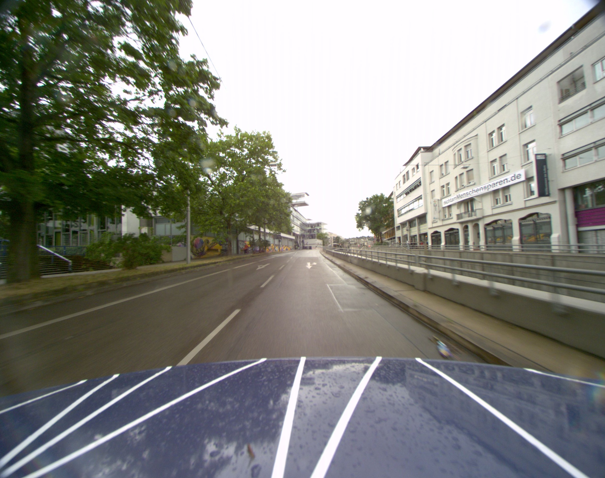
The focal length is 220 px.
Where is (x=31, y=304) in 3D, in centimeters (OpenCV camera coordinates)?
(-793, 192, 655)

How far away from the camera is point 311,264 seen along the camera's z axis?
60.2 ft

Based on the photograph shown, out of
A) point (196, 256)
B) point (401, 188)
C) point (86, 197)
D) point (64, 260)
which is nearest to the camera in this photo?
point (86, 197)

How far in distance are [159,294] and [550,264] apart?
16.9m

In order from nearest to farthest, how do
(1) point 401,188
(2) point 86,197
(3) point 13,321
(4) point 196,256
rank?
1. (3) point 13,321
2. (2) point 86,197
3. (4) point 196,256
4. (1) point 401,188

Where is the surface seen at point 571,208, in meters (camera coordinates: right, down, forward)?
(23.17, -2.57, 19.24)

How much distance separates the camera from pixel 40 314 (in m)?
6.05

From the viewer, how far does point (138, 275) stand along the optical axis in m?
11.0

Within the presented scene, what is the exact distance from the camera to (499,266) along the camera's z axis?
42.5 feet

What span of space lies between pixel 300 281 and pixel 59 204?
10.8m

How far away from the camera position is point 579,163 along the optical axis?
18445 mm

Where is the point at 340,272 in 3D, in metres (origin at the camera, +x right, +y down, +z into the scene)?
(2.26, 1.99, 13.21)

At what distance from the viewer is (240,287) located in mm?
9136

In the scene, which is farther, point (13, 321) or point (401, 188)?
point (401, 188)

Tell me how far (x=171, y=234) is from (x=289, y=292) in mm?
26481

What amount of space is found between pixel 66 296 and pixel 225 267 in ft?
33.5

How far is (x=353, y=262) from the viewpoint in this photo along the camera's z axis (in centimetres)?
1512

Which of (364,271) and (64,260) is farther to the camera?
(64,260)

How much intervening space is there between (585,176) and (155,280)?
31431mm

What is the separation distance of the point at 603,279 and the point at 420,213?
120 feet

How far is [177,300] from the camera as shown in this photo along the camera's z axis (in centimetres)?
731

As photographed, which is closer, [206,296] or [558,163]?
[206,296]

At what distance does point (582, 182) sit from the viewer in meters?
18.1
